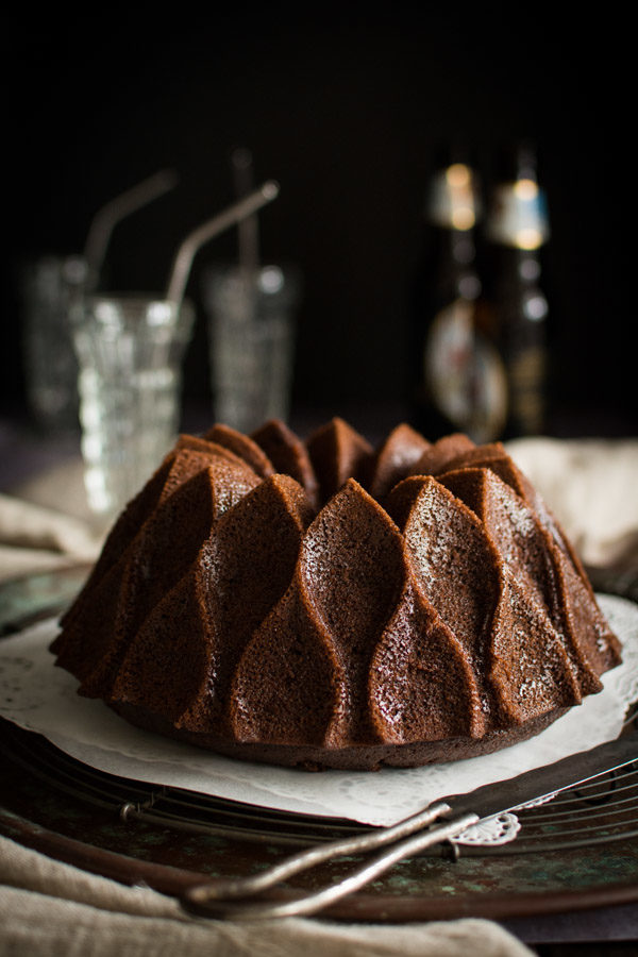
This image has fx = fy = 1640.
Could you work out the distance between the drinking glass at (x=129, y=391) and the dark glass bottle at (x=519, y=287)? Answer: 11 inches
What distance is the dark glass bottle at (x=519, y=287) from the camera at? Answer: 46 inches
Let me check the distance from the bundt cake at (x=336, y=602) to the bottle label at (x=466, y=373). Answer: 20 inches
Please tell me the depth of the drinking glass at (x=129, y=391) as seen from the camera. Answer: 44 inches
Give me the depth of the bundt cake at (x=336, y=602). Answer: 28 inches
